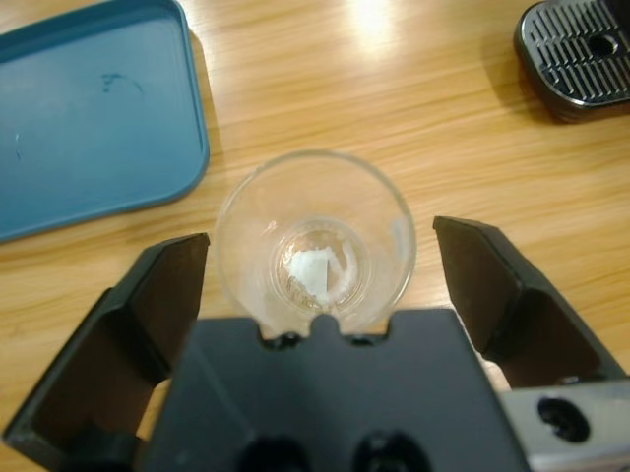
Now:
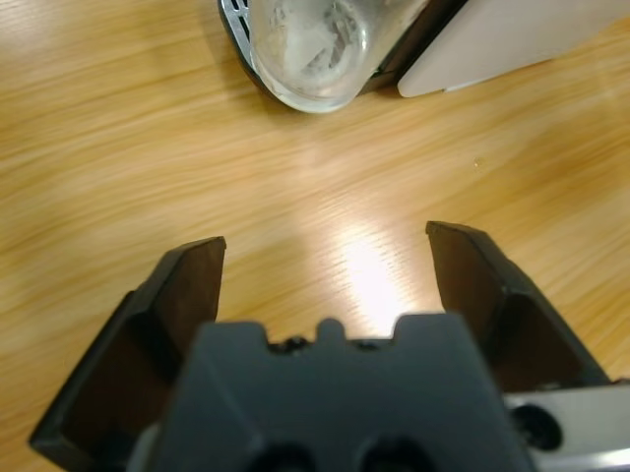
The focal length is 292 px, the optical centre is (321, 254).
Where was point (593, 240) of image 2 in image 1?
out of view
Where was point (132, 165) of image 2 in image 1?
[421, 161]
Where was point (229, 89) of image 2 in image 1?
[507, 106]
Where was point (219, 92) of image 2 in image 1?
[498, 108]
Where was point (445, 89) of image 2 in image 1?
out of view
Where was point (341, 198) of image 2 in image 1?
[606, 206]
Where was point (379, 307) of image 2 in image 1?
out of view
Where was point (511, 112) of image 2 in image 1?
out of view
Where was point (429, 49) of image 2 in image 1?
out of view
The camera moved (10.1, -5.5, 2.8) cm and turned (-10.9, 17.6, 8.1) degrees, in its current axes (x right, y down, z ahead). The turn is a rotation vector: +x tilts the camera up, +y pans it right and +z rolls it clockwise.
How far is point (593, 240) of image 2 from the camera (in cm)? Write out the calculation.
Match in image 1: out of view, so can't triangulate
Depth by eye ≈ 25.5 cm
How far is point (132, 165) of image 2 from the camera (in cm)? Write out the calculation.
Match in image 1: (421, 161)
Lens distortion: small
Without the rotation = (421, 161) rotated by (10.9, -17.6, -8.1) degrees = (314, 94)
Shift in x = 314 - 132 = 182 px
Pixels from centre = 314 - 321 = -7 px
Depth = (focal length · move right - pixels from centre · move ahead) / shift = (292 · 10.1 - (-7) · 2.8) / 182 = (2949.2 - (-19.6)) / 182 = 2968.8 / 182 = 16.3 cm
